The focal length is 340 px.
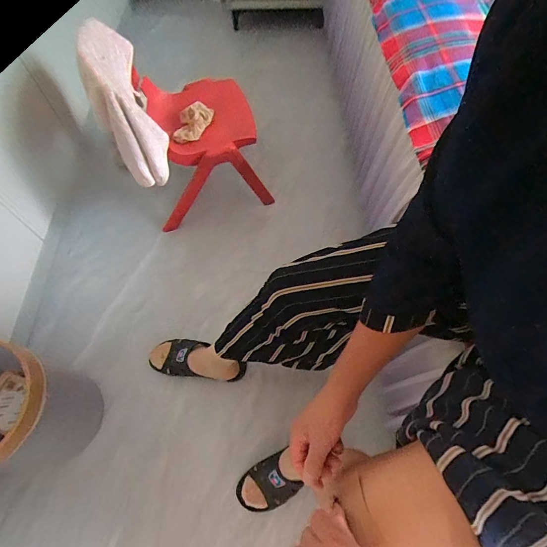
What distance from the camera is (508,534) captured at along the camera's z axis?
32.0 cm

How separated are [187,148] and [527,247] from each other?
839mm

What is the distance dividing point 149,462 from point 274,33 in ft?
5.502

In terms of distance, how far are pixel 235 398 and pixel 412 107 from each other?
77.3cm

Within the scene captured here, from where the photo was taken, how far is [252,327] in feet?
2.217

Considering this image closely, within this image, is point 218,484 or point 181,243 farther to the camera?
point 181,243

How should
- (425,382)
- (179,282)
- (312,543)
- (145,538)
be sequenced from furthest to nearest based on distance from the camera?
(179,282) > (145,538) > (425,382) > (312,543)

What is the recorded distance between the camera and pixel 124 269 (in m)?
1.073

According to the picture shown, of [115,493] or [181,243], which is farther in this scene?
[181,243]

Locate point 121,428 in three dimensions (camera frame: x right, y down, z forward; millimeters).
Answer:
(-375, 381, 841)

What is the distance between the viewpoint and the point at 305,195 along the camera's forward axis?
1194 mm

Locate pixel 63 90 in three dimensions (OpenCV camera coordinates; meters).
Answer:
(-0.581, -0.504, 0.945)

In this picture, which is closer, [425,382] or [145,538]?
[425,382]

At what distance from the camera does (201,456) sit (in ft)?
2.755

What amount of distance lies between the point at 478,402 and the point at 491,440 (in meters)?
0.044

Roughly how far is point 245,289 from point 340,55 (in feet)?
2.727

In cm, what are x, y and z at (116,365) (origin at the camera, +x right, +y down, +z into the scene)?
(-40.7, 23.9, 88.9)

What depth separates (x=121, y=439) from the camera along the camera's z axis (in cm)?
83.7

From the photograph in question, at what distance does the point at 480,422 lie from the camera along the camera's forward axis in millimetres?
382

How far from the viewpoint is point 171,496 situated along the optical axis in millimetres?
807

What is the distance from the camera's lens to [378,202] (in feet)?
2.730

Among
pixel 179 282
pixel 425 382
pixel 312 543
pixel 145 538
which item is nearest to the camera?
pixel 312 543

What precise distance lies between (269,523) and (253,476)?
0.102 meters
